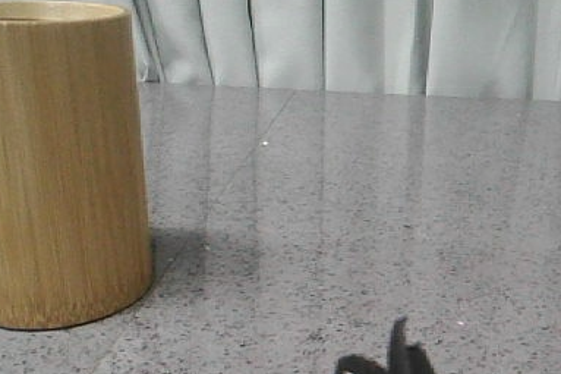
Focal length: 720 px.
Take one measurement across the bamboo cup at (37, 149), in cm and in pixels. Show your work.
True span ≈ 15.0 cm
Opposite edges: (23, 2), (54, 327)
Apparent span = √((54 - 23)² + (327 - 2)²) = 326 px
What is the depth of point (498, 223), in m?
0.45
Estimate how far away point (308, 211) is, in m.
0.45
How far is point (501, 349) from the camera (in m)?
0.31
